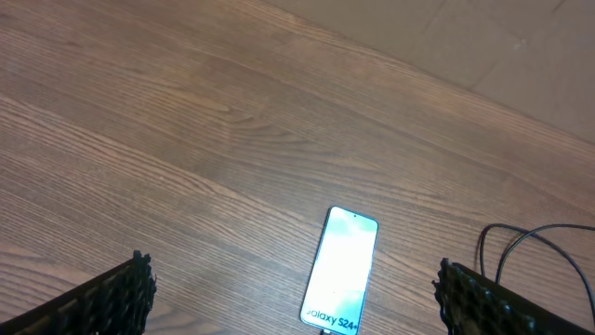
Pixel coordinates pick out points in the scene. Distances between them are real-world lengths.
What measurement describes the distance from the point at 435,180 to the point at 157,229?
42.6 cm

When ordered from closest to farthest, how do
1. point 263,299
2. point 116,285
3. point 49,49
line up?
point 116,285
point 263,299
point 49,49

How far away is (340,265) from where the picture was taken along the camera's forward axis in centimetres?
40.7

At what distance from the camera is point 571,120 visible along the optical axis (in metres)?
0.58

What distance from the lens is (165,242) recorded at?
38.0 cm

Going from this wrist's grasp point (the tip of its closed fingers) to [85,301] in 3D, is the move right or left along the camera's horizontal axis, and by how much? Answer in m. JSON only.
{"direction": "left", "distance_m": 0.047}

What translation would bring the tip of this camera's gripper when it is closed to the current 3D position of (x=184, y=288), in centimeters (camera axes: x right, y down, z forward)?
(-13.7, 11.1, 26.9)

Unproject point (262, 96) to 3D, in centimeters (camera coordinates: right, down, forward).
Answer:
(-5.9, -11.8, 49.8)

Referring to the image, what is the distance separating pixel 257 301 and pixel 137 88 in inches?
14.03

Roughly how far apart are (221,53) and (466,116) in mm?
464

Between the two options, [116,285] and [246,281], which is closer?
[116,285]

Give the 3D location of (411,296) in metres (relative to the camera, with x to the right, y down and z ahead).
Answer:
(0.155, 0.176, 0.412)

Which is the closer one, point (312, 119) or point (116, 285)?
point (116, 285)

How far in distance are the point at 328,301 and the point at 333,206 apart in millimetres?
129

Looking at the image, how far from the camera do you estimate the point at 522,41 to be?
19.50 inches

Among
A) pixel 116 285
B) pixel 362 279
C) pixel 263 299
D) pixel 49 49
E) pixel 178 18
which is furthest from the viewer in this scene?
pixel 178 18

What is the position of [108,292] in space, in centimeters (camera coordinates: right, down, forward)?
(-4.7, 3.1, 7.4)

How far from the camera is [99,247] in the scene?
36.4 centimetres

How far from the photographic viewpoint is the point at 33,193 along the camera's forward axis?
14.72 inches

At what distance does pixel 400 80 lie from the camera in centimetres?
57.5

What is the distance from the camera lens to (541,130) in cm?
59.3

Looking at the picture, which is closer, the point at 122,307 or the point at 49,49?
the point at 122,307

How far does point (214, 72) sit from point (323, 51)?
0.21 m

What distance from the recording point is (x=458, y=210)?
0.48 meters

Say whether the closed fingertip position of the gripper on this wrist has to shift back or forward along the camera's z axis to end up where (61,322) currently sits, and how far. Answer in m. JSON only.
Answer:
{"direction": "back", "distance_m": 0.034}

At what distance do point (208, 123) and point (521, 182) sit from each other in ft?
1.79

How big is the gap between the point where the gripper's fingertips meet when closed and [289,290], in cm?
31.5
